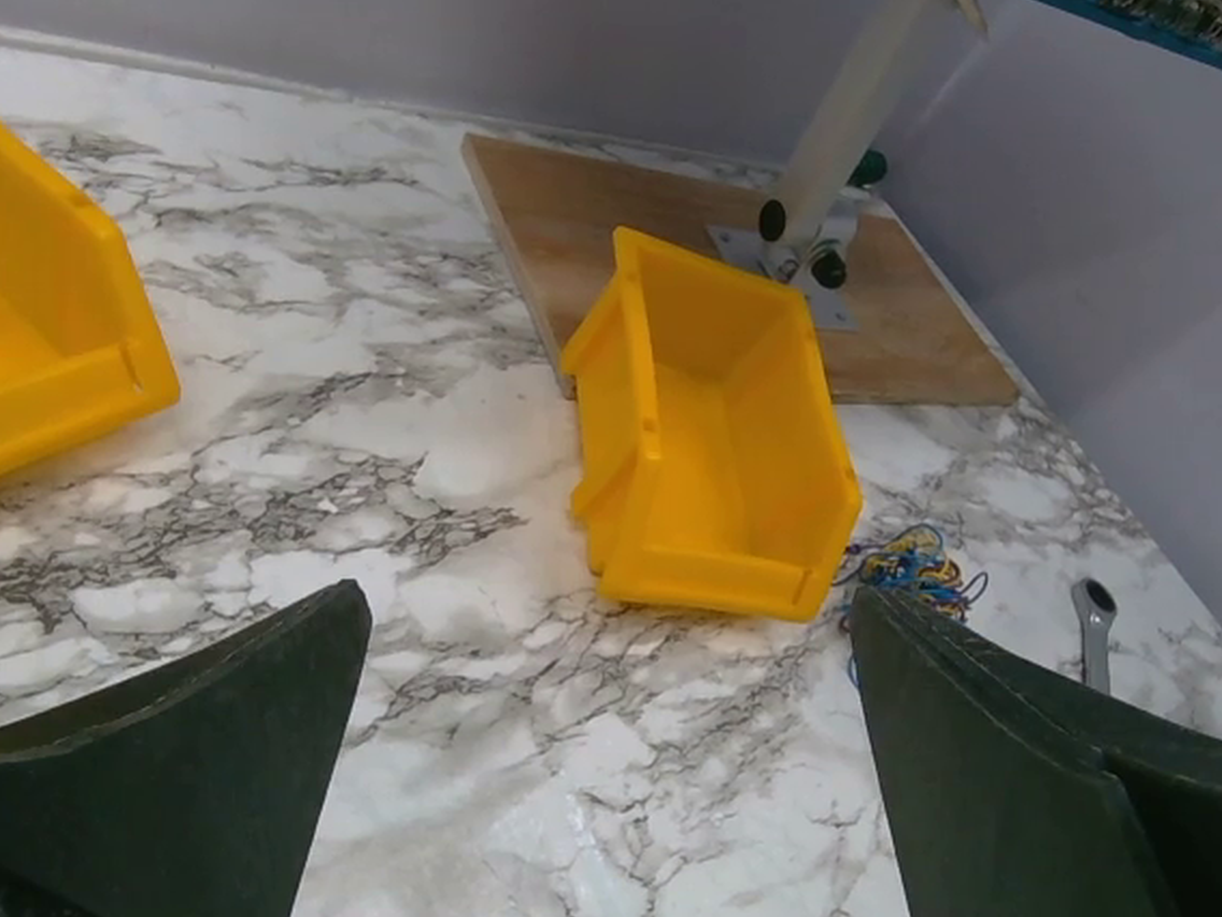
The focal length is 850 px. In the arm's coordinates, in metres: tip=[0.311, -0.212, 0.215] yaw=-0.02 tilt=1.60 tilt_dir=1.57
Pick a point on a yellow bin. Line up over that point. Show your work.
Yellow bin: at (713, 435)
Spot straight below the gripper: (367, 912)
Gap right in the picture ≈ 0.137 m
Gap up in the picture ≈ 0.275 m
Picture right, in the arm's axes = (cos(yaw), sin(yaw)) = (cos(-0.02), sin(-0.02)) = (1.000, -0.020)
Picture up, in the arm's axes = (-sin(yaw), cos(yaw)) = (0.020, 1.000)
Move = gap right × picture right + gap up × picture up = 0.137 × (1.000, -0.020) + 0.275 × (0.020, 1.000) = (0.143, 0.272) m
New position = tip + move = (0.311, -0.212) + (0.143, 0.272) = (0.454, 0.060) m
Distance to move = √(0.143² + 0.272²) = 0.307 m
Lined up before the move (within 0.02 m)? 0.307 ≥ 0.02, so no
